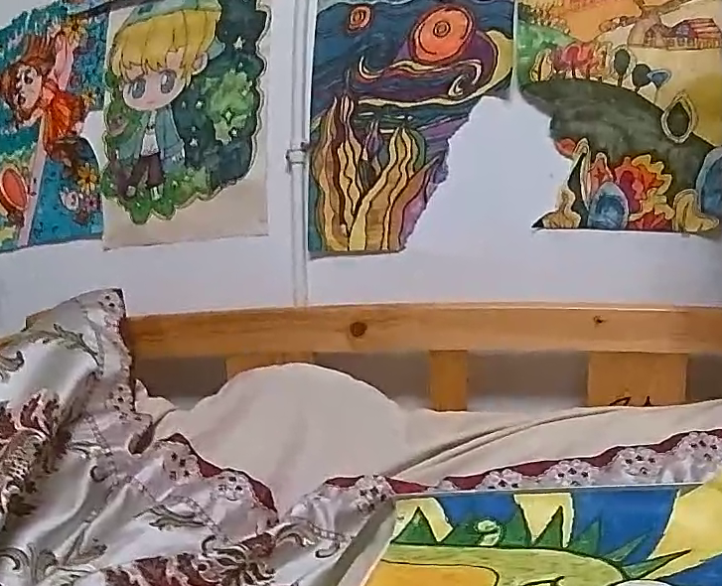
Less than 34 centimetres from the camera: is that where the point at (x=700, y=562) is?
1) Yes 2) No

2) No

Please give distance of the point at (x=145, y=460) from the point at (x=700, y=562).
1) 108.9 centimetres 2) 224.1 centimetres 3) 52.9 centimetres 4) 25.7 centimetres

3) 52.9 centimetres

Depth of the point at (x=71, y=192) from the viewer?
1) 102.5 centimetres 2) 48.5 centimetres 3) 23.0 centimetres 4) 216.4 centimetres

1) 102.5 centimetres

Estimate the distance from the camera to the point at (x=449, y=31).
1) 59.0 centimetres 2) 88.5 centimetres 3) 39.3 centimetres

2) 88.5 centimetres

